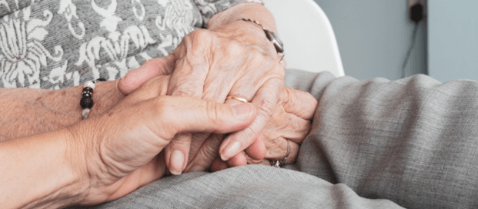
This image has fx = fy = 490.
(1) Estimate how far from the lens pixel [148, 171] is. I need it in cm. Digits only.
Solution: 36.7
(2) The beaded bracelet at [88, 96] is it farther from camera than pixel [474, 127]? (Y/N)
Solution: Y
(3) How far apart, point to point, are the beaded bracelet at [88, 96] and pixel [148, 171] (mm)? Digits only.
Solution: 87
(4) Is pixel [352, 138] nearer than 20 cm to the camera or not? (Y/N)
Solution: N
